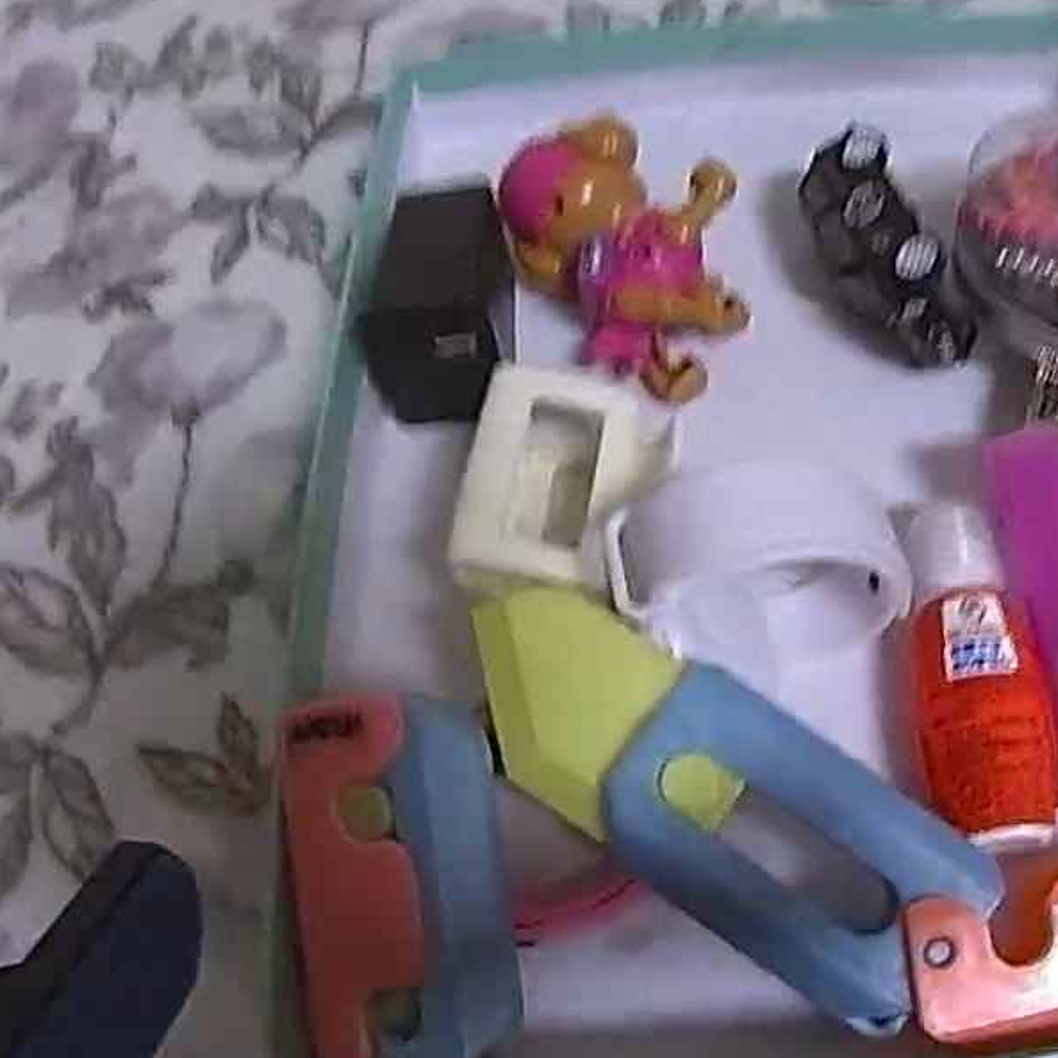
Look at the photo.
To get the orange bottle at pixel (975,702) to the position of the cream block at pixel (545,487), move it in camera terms 8.4 centimetres left, 4.2 centimetres up and 3.2 centimetres forward.
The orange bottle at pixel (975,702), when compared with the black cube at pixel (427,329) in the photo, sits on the right.
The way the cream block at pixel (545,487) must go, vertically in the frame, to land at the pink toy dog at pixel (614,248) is up.
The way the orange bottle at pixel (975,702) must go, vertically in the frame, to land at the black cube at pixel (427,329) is up.
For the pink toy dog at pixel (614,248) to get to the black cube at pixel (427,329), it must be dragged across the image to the left.
